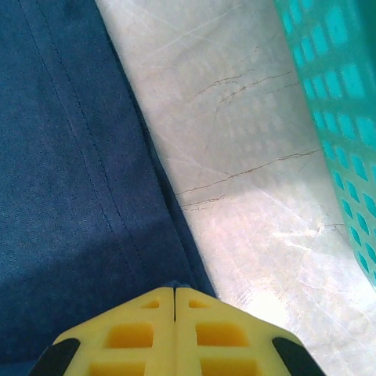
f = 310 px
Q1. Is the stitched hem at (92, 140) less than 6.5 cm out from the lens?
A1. No.

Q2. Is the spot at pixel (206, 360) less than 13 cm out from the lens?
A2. Yes.

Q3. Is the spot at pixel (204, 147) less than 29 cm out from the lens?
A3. Yes.

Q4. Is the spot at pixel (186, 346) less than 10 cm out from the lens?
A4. Yes.

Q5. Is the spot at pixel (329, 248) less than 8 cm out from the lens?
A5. No.

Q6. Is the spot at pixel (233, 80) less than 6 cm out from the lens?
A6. No.

